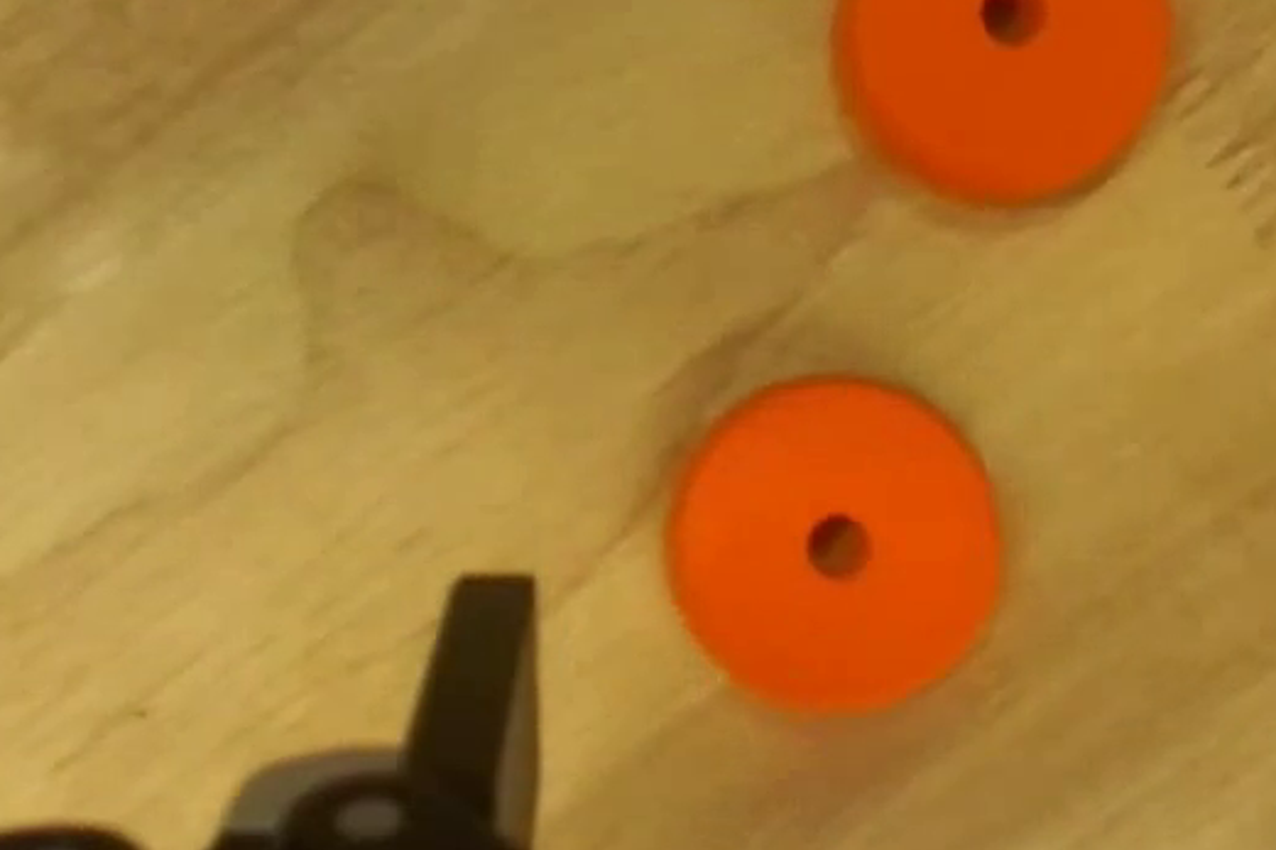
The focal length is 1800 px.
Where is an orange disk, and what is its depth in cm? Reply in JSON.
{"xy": [829, 505], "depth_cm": 19.4}
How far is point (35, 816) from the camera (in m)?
0.195
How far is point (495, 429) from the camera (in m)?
0.200
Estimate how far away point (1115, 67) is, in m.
0.196
